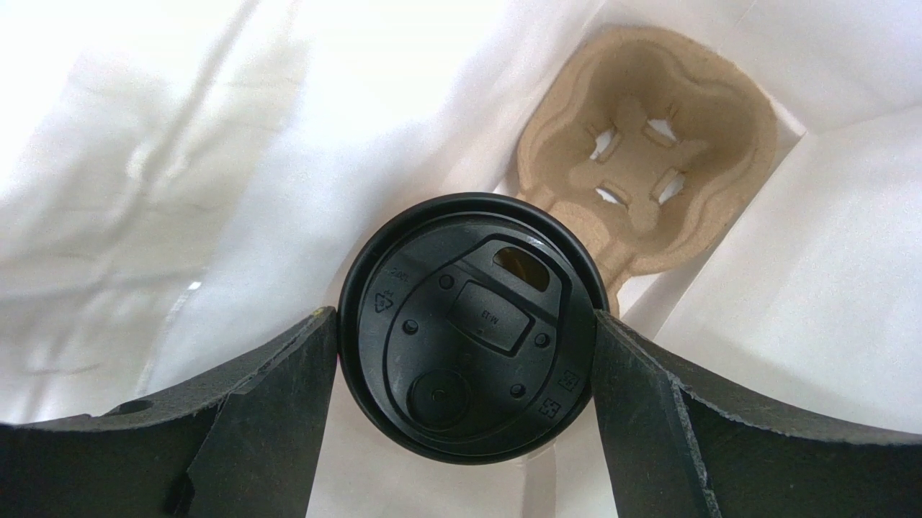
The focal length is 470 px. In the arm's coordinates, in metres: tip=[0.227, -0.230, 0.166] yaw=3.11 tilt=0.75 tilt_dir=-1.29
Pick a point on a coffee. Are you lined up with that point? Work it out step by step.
Coffee: pixel (468, 324)
Where the gripper would land if lowered vertically: (465, 322)
Gap right in the image ~ 0.004 m
Gap up in the image ~ 0.002 m
Image right, in the arm's axes = (cos(yaw), sin(yaw)) = (cos(3.11), sin(3.11)) = (-1.000, 0.032)
Image up, in the arm's axes = (-sin(yaw), cos(yaw)) = (-0.032, -1.000)
Move = gap right * image right + gap up * image up = 0.004 * (-1.000, 0.032) + 0.002 * (-0.032, -1.000) = (-0.004, -0.002) m
Goal = tip + move = (0.227, -0.230) + (-0.004, -0.002) = (0.223, -0.232) m
Length of the move = sqrt((-0.004)**2 + (-0.002)**2) = 0.004 m
Lined up (within 0.02 m)? 0.004 < 0.02, so yes
